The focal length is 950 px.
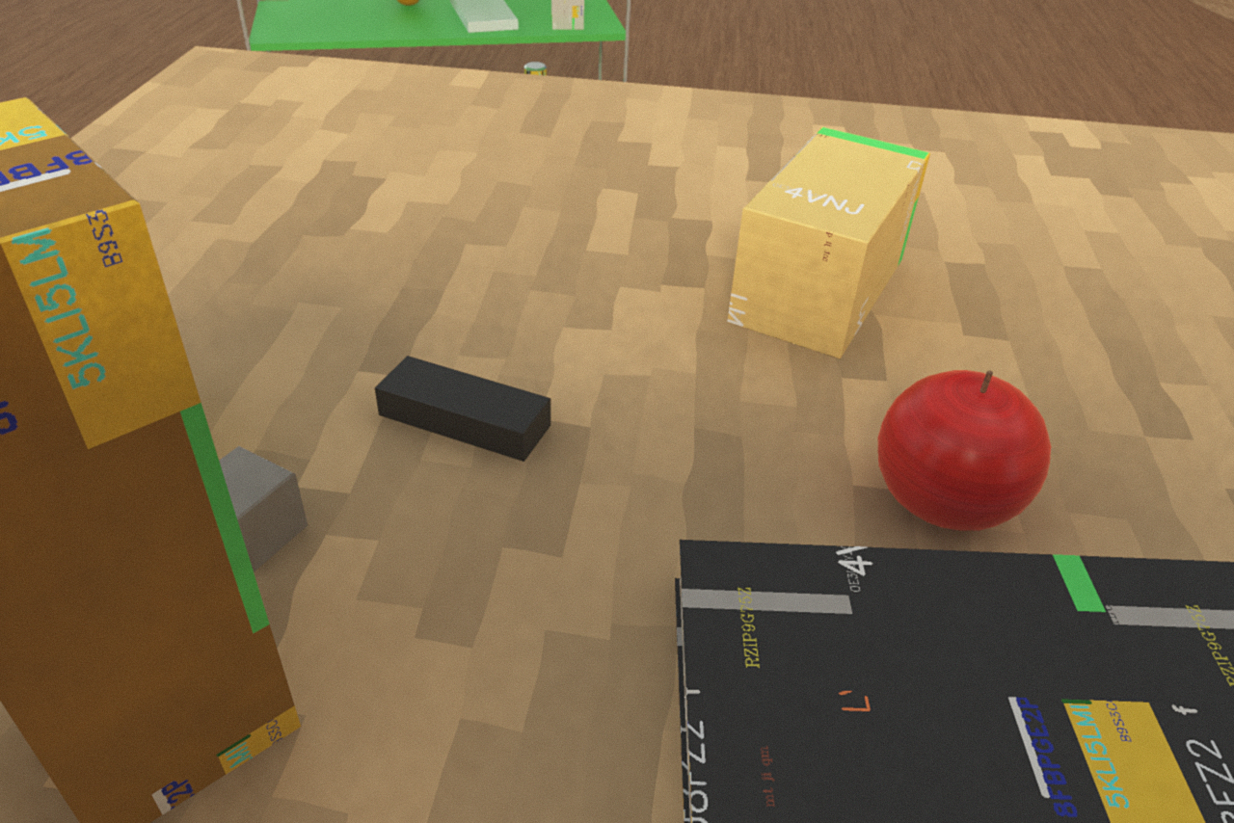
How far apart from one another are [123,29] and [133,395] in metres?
3.92

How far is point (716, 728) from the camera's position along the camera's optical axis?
31.9 centimetres

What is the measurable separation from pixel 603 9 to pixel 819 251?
2007 millimetres

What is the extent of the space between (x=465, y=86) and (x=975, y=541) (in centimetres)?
58.6

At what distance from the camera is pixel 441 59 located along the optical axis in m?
3.38

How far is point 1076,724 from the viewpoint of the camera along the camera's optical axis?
32.6cm

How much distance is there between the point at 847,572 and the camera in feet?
1.23

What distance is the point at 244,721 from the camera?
31.8 cm

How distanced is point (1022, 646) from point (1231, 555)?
0.481ft

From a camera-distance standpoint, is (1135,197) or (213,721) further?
(1135,197)

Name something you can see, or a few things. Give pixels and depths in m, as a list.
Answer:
- box (825, 239): 0.490 m

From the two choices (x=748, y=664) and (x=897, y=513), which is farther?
(x=897, y=513)

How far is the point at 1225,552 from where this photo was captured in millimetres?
425

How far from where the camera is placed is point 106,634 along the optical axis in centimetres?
26.1

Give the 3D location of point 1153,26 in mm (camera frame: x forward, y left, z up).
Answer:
(4007, -2260, 1623)

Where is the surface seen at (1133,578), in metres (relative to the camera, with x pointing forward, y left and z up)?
(0.378, -0.205, -0.067)

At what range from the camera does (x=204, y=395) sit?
0.48m

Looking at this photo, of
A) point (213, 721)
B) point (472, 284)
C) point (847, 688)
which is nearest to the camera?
point (213, 721)
